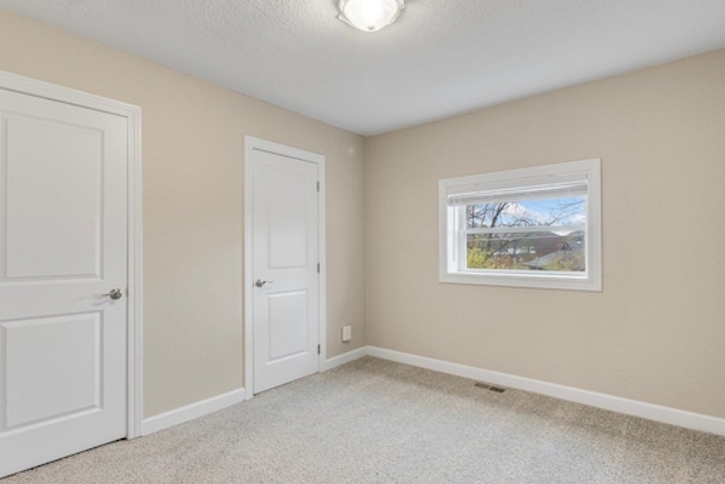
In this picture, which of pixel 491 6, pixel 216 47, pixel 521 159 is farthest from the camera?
pixel 521 159

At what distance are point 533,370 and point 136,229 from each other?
3160mm

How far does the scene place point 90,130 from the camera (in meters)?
2.30

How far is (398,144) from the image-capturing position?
417 cm

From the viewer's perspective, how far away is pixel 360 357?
4.24 metres

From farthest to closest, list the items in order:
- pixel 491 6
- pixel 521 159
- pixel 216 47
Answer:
pixel 521 159 → pixel 216 47 → pixel 491 6

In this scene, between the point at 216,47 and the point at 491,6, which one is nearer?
the point at 491,6

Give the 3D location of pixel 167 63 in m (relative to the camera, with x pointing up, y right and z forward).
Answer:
(1.19, -1.30, 2.63)

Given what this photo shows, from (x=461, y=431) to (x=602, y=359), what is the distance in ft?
4.04

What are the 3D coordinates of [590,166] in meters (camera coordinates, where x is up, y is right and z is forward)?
(0.55, 1.68, 3.01)

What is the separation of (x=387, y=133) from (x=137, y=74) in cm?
243

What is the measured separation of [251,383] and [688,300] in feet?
10.3

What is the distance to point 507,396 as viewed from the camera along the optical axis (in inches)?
125

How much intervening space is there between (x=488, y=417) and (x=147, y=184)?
282cm

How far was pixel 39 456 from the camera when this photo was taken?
2061mm

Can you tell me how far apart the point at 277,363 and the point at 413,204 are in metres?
2.00

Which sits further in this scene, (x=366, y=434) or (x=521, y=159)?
(x=521, y=159)

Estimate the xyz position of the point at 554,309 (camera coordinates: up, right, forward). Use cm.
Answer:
(-53, 151, 318)

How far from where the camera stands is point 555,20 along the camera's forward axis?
2.21 meters

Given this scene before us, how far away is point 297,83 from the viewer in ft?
9.77

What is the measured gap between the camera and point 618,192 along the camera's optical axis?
2897mm

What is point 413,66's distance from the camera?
107 inches

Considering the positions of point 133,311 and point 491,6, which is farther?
point 133,311
